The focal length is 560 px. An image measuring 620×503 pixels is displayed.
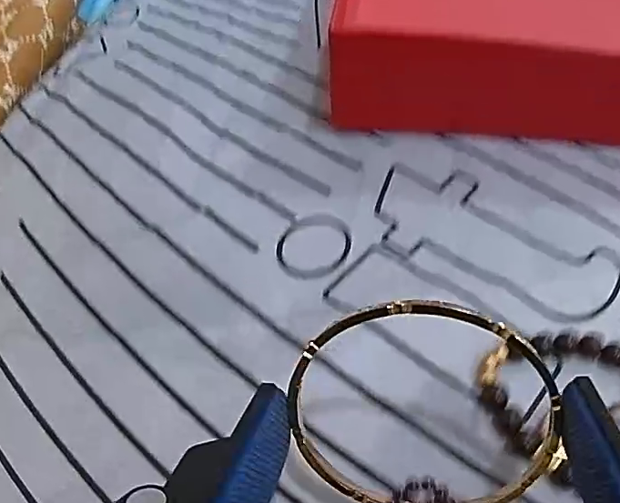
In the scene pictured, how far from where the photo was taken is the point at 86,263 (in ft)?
0.638

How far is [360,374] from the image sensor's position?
6.33 inches

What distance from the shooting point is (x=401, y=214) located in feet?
0.661

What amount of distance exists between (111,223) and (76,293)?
3.3cm

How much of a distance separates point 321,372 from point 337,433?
0.020m

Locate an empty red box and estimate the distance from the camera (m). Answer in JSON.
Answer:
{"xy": [565, 16], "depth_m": 0.308}

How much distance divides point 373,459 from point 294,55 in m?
0.211

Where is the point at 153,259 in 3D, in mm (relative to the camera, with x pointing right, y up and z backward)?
(-56, -3, -194)

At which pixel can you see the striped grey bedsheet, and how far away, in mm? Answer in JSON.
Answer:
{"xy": [128, 235], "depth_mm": 202}

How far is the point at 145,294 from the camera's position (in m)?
0.184

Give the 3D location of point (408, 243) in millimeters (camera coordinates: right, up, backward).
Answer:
(34, 3, -192)

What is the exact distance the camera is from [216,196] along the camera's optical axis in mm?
213

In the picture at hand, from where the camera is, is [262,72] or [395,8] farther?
[395,8]

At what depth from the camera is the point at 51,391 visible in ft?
0.528

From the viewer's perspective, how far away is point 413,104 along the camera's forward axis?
0.718 feet

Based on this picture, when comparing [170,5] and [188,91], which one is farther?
[170,5]

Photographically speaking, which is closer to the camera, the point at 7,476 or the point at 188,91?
the point at 7,476

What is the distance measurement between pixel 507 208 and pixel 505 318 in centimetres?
5.0

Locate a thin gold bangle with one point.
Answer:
(329, 344)

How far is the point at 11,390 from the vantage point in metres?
0.161
